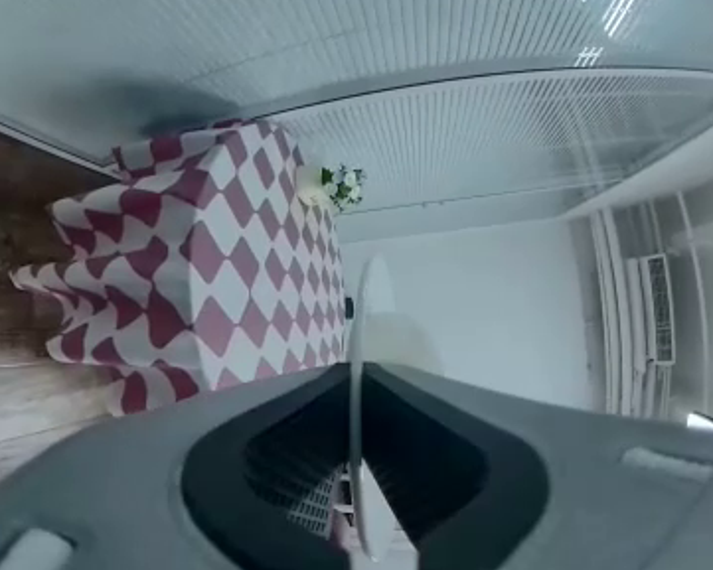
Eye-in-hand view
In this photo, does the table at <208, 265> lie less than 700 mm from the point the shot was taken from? yes
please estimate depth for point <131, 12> approximately 30.0 cm
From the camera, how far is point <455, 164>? approximately 111.5 cm
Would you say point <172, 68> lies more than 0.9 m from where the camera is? no
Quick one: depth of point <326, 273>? approximately 99.6 cm
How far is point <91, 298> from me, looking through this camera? approximately 47.5 cm
